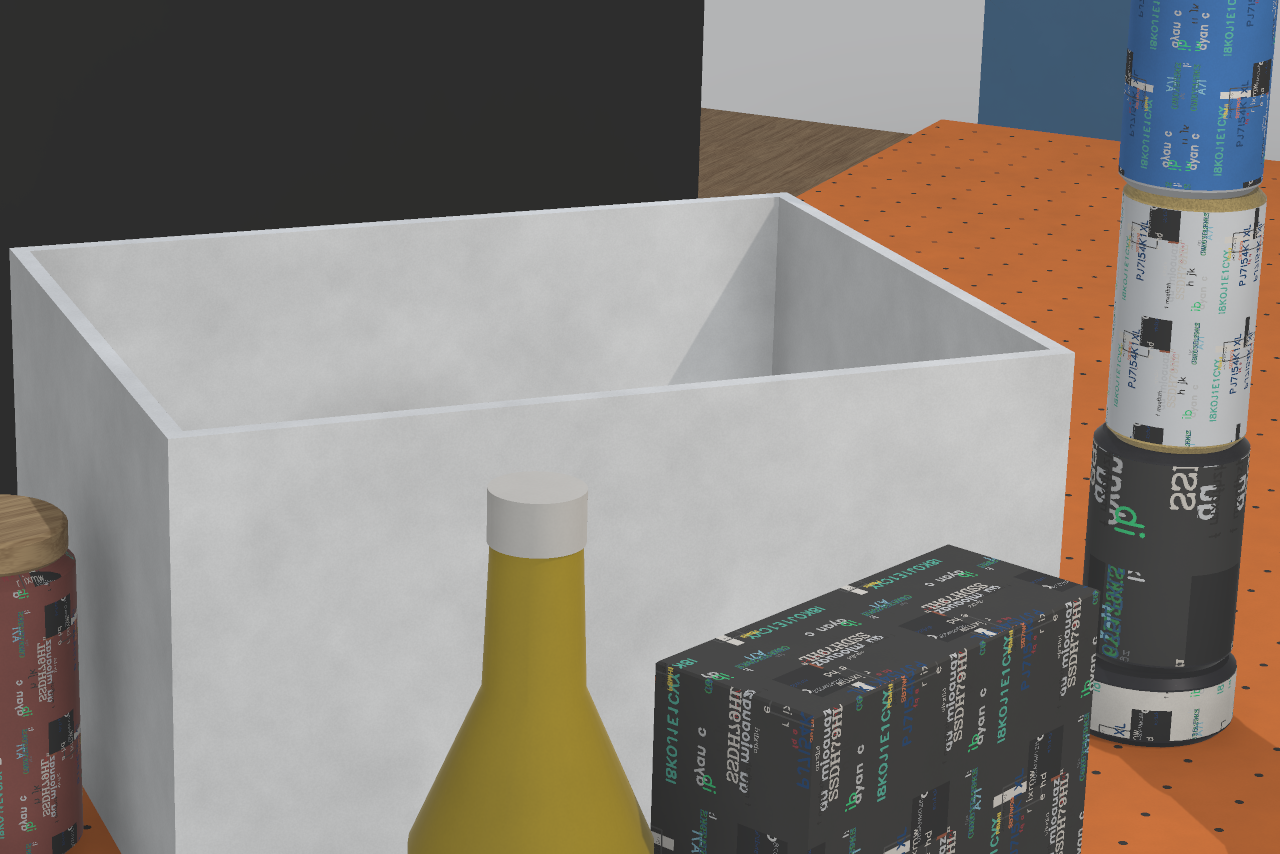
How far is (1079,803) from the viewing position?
110.4 centimetres

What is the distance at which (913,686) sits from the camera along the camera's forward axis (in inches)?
39.77

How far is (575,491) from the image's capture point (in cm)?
96.2

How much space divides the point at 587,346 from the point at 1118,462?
282 millimetres

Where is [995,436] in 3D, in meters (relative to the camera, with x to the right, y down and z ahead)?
(0.153, 0.004, 1.399)

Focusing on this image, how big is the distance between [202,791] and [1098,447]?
1.563 ft

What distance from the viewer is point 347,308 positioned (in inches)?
62.36

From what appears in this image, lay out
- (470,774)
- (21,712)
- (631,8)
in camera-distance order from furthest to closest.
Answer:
(631,8), (21,712), (470,774)

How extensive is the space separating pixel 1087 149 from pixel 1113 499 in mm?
1275

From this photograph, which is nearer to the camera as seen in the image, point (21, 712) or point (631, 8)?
point (21, 712)

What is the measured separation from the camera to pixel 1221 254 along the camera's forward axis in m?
1.48

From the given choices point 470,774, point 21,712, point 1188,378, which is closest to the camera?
point 470,774

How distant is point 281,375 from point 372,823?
31.3cm

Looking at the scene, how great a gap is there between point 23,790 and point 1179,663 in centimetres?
54.6

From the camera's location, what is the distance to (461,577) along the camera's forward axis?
1322 millimetres

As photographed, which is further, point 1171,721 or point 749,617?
point 1171,721

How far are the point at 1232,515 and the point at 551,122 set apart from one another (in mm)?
1256

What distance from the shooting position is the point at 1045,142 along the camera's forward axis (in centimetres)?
278.8

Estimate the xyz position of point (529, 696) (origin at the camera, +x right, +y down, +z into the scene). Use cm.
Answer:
(-3.3, 8.0, 96.8)

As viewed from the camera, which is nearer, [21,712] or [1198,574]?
[21,712]

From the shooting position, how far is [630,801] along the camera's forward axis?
98.9 cm

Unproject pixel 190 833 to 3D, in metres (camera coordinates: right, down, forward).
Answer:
(-0.181, 0.164, 1.310)

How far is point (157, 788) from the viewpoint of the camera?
133.0 centimetres
